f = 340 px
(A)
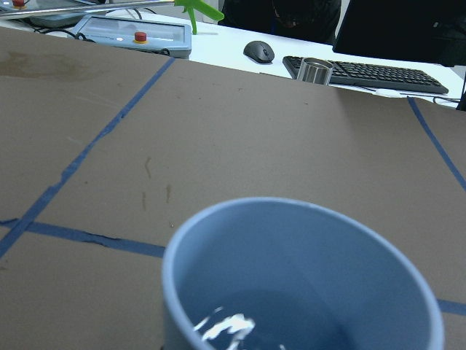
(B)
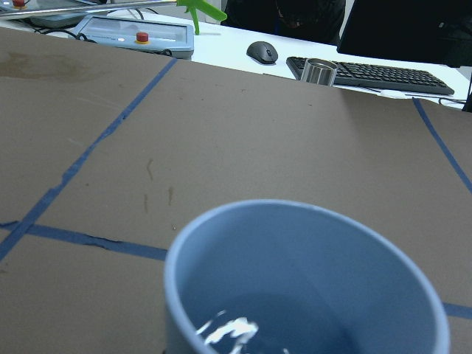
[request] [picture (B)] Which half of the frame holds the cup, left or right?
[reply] Right
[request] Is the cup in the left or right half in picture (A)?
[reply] Right
